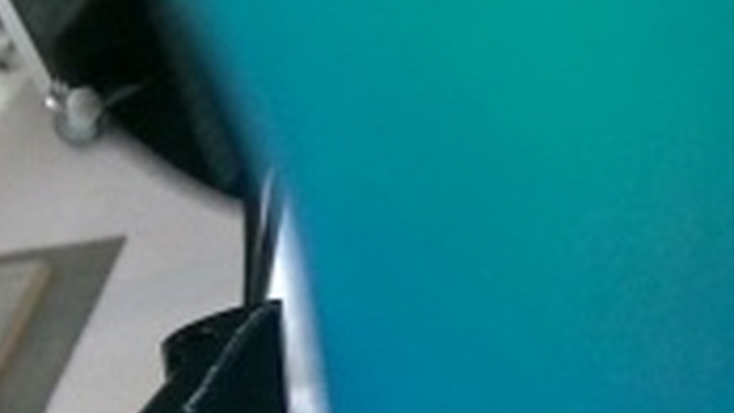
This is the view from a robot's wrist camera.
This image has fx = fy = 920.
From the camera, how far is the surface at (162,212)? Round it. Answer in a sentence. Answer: Seen from the camera, the surface at (162,212) lies at a depth of 1.8 meters.
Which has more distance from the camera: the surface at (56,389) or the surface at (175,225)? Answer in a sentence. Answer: From the camera's viewpoint, the farther of the surface at (175,225) and the surface at (56,389) is the surface at (175,225).
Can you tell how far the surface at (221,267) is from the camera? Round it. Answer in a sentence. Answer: The range from the camera to the surface at (221,267) is 1.6 meters.
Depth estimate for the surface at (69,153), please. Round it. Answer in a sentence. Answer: From where the picture was taken, the surface at (69,153) is about 2.1 meters away.
